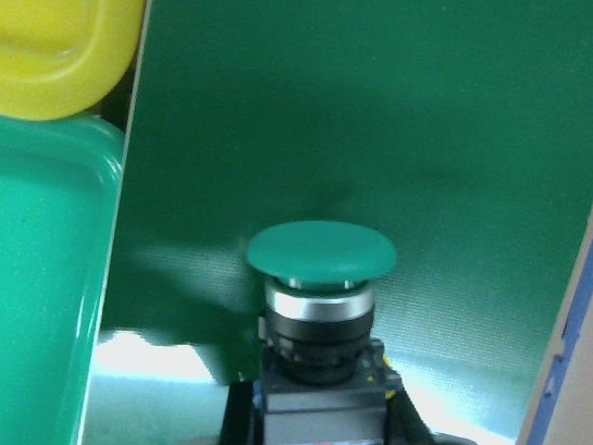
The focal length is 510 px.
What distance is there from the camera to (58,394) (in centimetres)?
22.3

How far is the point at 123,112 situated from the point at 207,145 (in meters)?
0.066

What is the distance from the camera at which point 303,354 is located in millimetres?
132

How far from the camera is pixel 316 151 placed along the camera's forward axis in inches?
6.04

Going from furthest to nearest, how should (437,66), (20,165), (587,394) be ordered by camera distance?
1. (587,394)
2. (20,165)
3. (437,66)

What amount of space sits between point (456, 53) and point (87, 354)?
0.187m

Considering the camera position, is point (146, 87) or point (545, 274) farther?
point (545, 274)

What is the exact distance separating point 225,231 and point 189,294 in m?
0.023

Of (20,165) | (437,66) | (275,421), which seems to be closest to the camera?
(275,421)

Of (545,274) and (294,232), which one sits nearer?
(294,232)

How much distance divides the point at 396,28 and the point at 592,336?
21.1 cm

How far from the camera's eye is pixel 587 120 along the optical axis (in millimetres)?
165

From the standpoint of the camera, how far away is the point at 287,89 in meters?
0.149

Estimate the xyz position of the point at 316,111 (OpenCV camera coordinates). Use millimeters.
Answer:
(6, -33, 151)

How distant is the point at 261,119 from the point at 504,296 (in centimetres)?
10.0

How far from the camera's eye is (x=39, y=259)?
210 millimetres

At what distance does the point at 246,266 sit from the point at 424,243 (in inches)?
2.27

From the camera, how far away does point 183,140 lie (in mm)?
146

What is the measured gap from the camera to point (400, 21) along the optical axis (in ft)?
0.494

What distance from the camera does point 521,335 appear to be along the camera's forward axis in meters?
0.176

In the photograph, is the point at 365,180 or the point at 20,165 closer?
the point at 365,180

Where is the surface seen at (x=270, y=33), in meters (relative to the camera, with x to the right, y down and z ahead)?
(-0.007, -0.054, 0.145)

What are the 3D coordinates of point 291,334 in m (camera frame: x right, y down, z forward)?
(-0.001, 0.029, 0.132)
